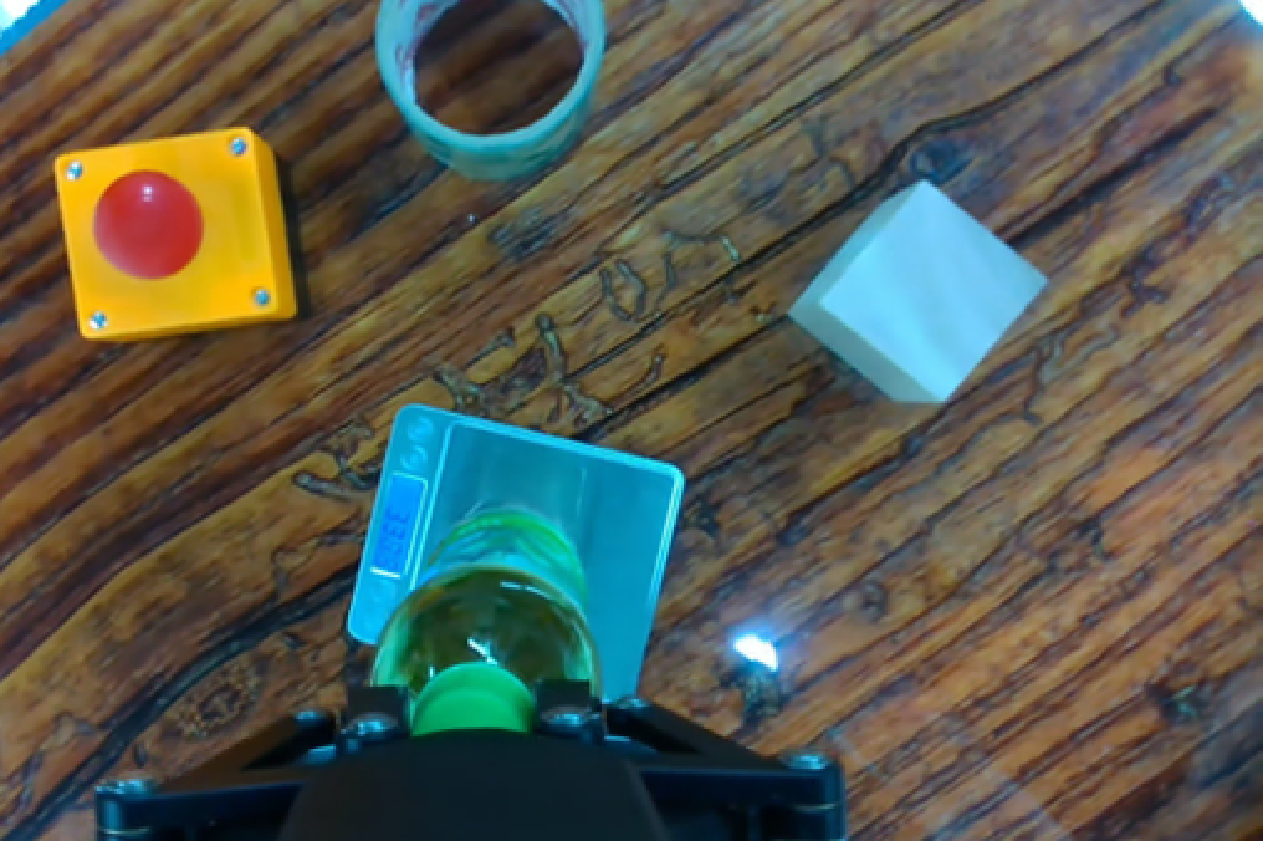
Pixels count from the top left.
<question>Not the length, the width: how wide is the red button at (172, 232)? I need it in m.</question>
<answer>Maybe 0.038 meters.</answer>
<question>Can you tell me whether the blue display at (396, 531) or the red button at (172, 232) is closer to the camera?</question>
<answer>The red button, by the look of it.</answer>
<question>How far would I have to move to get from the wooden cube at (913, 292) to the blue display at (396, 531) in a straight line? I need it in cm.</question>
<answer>It's about 22.7 centimeters.</answer>
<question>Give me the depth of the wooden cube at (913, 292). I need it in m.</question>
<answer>I'd say 0.414 meters.</answer>
